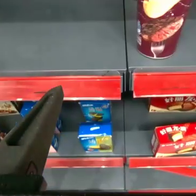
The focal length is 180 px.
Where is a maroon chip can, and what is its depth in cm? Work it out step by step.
Location: (159, 24)
Opposite edges: (137, 29), (181, 29)
Size in pixels = 181 - 137 = 44 px
Real size: about 6.2 cm
Distance from the camera = focal length * real size / size in pixels = 180 * 6.2 / 44 = 25.4 cm
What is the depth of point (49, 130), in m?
0.10
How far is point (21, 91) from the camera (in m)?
0.28
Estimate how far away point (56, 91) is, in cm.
11.3
